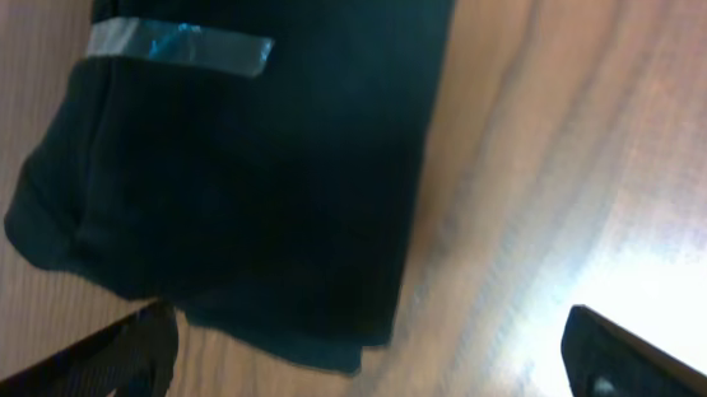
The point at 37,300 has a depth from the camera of 206 mm.
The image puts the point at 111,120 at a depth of 133 mm.
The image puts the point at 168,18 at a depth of 128 mm.
